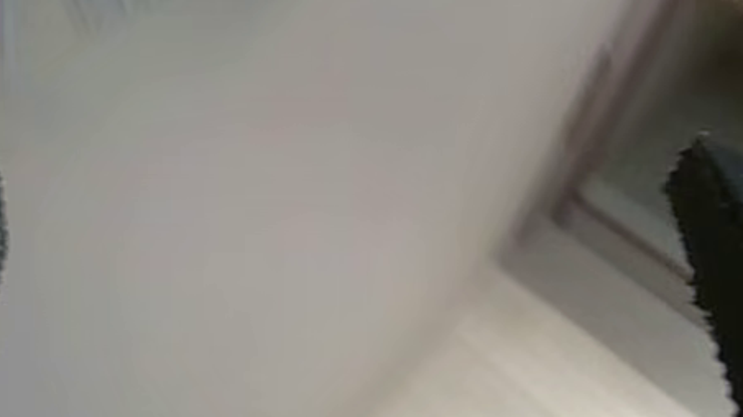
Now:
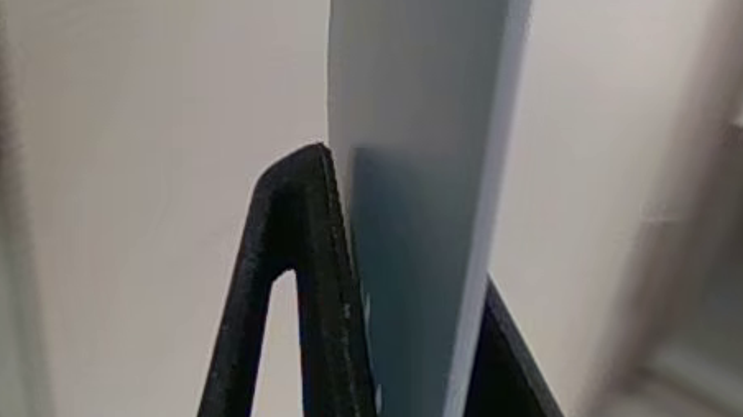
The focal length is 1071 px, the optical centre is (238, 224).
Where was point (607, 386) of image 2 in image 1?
[537, 210]
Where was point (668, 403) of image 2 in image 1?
[594, 234]
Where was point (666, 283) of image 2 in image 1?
[607, 118]
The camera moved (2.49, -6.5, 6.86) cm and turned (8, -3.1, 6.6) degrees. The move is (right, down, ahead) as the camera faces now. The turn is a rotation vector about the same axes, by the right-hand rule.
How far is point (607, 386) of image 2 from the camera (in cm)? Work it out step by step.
Same point in image 1: (537, 210)
Lens distortion: small
Corrected for the turn = (537, 210) rotated by (-8, 3.1, -6.6) degrees = (607, 322)
Parallax in y = 322 - 386 = -64 px
Pixels from centre = 322 - 224 = 98 px
Depth = (focal length * move down - pixels from centre * move ahead) / parallax = (1071 * (-6.5) - 98 * 6.86) / (-64) = (-6961.5 - 672.28) / (-64) = -7633.78 / (-64) = 119.3 cm
